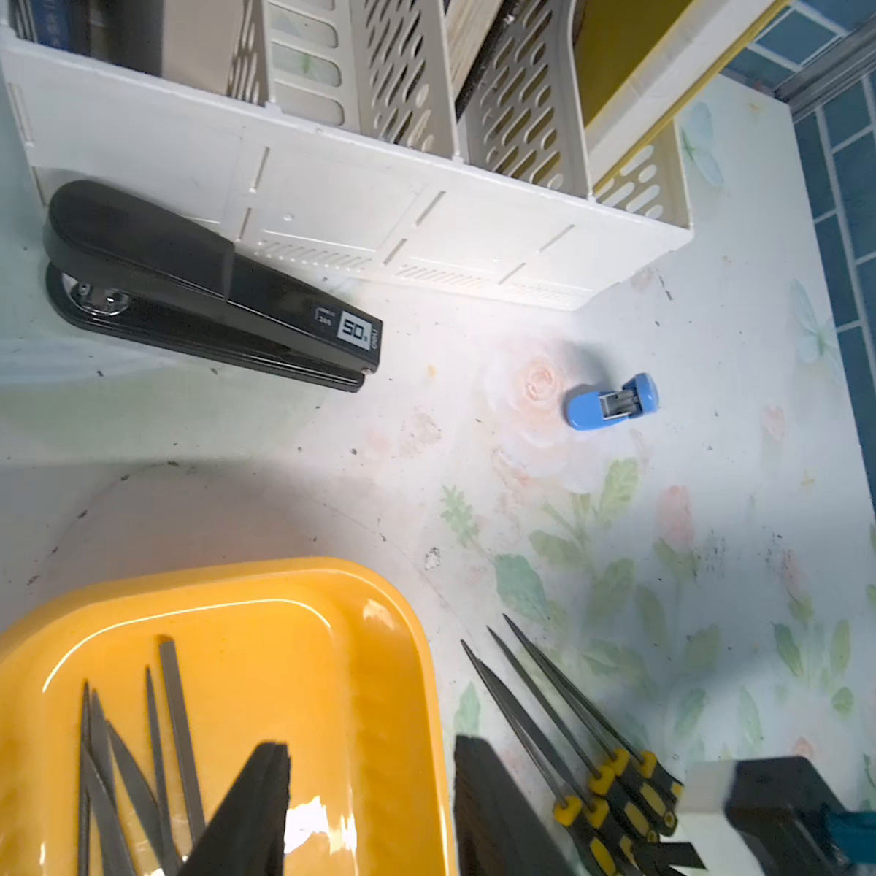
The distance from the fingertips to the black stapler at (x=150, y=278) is 17.2 cm.
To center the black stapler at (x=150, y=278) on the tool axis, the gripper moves 8.4 cm left and 6.4 cm up.
